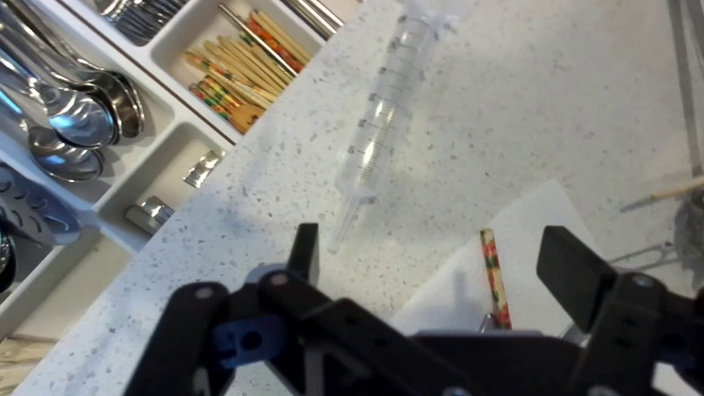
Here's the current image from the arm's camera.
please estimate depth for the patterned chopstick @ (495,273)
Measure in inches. 11.5in.
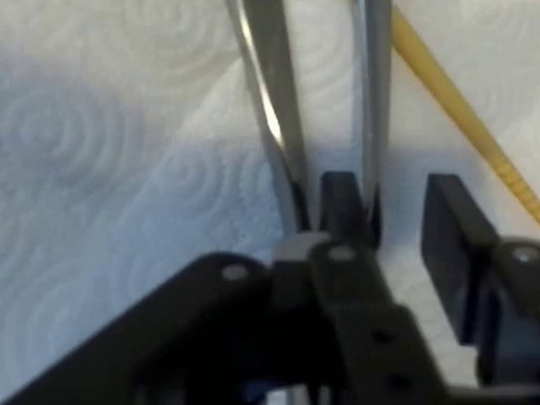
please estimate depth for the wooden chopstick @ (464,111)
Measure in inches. 9.1in.
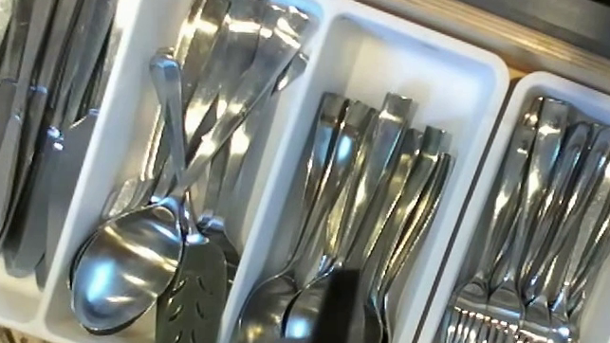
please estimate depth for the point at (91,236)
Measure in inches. 19.7in.
